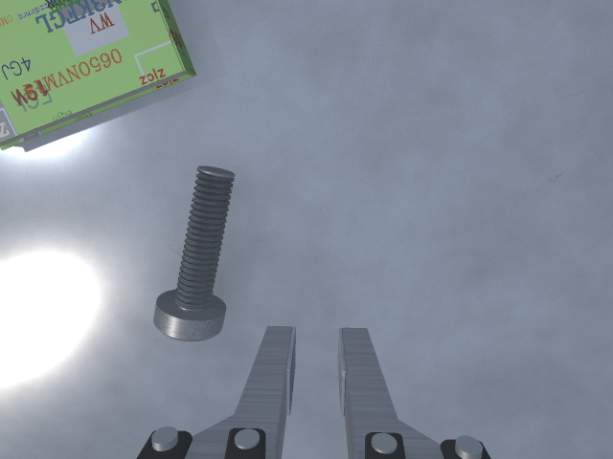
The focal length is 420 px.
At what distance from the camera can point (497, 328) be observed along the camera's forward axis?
0.821 feet

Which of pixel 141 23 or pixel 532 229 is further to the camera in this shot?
pixel 532 229

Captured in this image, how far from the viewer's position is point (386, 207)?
9.24 inches

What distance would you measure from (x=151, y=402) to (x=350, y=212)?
17.7 centimetres

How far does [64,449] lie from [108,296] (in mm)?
119

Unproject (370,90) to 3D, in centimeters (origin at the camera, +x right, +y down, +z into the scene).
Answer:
(3.4, -7.4, 22.0)

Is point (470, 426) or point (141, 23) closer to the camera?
point (141, 23)

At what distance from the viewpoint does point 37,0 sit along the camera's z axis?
19.6cm

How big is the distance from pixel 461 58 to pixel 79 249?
9.36 inches

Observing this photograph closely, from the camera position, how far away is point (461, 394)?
0.858 ft

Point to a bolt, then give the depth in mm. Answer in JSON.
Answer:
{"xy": [198, 264], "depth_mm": 216}

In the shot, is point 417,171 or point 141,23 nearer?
point 141,23

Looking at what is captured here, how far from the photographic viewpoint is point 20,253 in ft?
0.813

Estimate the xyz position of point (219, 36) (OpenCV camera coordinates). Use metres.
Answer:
(-0.045, -0.100, 0.216)

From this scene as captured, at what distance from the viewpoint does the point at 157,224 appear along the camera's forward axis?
0.790 ft

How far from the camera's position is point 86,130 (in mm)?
229

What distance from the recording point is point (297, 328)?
25.4 centimetres

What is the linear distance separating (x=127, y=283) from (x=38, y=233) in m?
0.058
